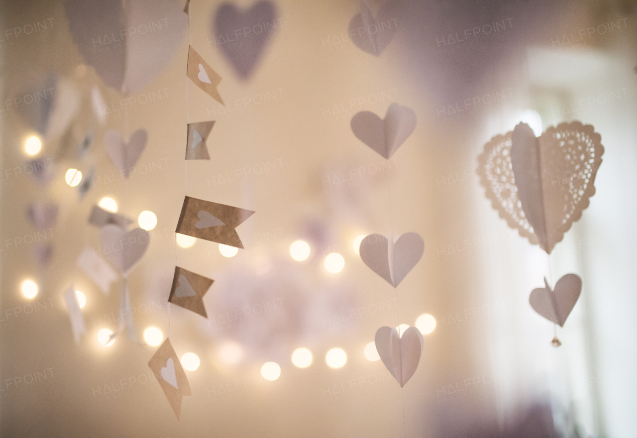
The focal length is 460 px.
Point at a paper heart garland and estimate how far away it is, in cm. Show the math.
Location: (541, 179)
Endpoints: (504, 218), (589, 125)
Size in pixels = sqrt((589 - 504)^2 + (218 - 125)^2) = 126 px
Real size: about 10.8 cm
Distance = focal length * real size / size in pixels = 460 * 10.8 / 126 = 39.4 cm
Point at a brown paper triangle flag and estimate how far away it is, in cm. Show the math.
Location: (211, 221)
Endpoints: (179, 214), (242, 223)
Size in pixels = sqrt((242 - 179)^2 + (223 - 214)^2) = 64 px
Real size: about 4.7 cm
Distance = focal length * real size / size in pixels = 460 * 4.7 / 64 = 33.8 cm
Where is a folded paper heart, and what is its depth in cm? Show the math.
Location: (384, 129)
Endpoints: (354, 134), (415, 123)
Size in pixels = sqrt((415 - 354)^2 + (134 - 123)^2) = 62 px
Real size: about 4.9 cm
Distance = focal length * real size / size in pixels = 460 * 4.9 / 62 = 36.4 cm
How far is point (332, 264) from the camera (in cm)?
38.8
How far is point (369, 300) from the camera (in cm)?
38.6
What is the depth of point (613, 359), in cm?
39.0
